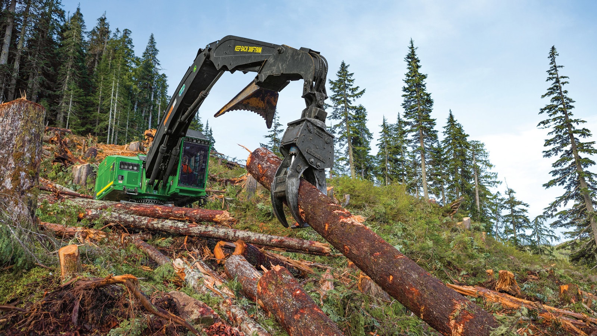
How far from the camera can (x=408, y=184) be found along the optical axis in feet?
99.9

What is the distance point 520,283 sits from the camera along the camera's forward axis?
27.5 ft

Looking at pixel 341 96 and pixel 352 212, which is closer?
pixel 352 212

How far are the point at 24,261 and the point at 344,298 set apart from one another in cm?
377

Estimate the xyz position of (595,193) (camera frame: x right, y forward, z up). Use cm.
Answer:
(1670, 1925, -146)

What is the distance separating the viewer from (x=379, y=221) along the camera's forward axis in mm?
11914

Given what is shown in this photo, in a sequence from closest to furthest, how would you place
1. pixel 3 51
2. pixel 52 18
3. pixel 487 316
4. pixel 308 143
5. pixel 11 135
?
pixel 487 316 → pixel 308 143 → pixel 11 135 → pixel 3 51 → pixel 52 18

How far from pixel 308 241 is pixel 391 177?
102ft

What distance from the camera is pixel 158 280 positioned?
496cm

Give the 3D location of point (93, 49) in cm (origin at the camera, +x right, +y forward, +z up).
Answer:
(-2988, 5000, 1724)

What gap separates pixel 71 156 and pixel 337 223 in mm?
16941

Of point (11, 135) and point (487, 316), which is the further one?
point (11, 135)

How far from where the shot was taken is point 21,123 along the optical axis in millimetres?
4547

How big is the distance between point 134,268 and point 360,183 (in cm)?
1143

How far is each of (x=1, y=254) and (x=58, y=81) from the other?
40.4 meters

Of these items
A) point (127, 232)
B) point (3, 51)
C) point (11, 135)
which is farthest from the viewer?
point (3, 51)

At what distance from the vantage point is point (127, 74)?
44969 mm

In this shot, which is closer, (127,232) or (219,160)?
(127,232)

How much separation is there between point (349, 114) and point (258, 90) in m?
23.8

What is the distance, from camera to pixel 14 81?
2972 centimetres

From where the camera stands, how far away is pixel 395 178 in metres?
35.8

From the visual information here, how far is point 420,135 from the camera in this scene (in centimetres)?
2617

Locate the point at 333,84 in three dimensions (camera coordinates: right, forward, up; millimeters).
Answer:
(2997, 29422, 7196)
